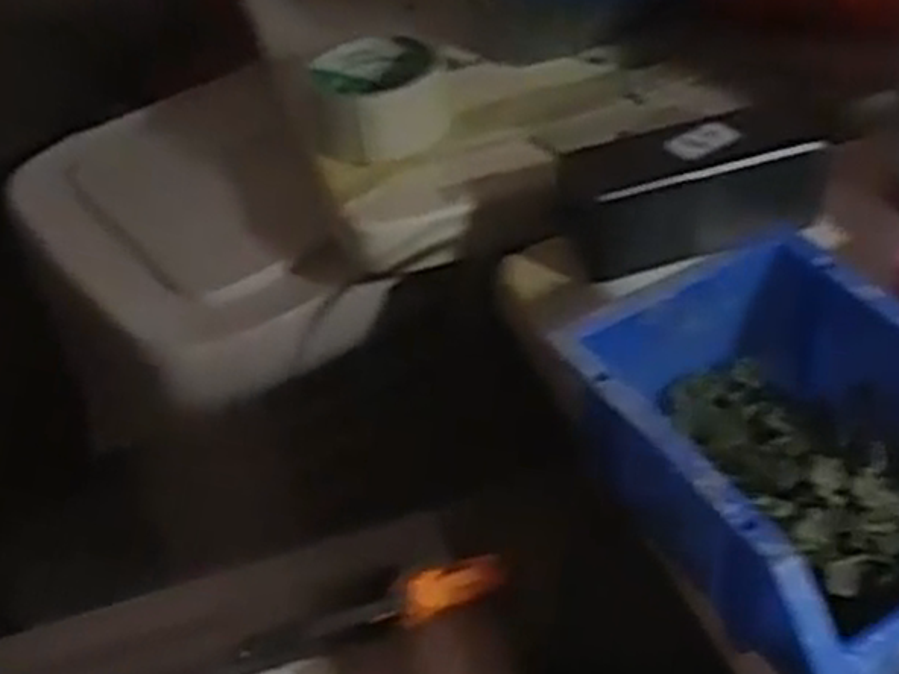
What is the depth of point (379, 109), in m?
0.68
